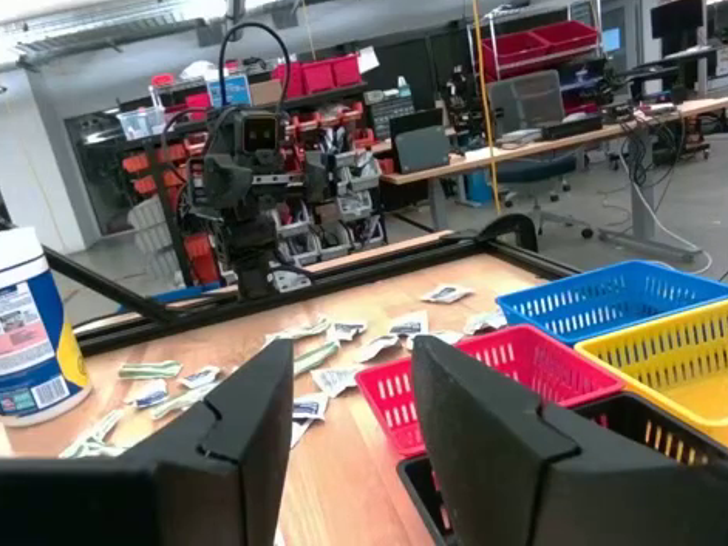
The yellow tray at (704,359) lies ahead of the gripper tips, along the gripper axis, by 23.2 cm.
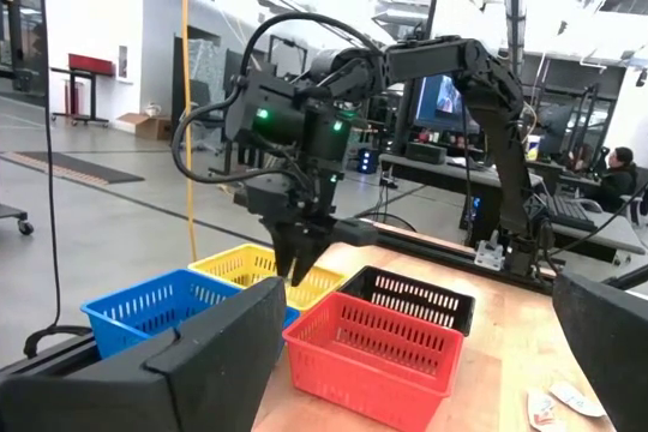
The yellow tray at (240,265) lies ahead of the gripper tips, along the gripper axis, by 36.2 cm.
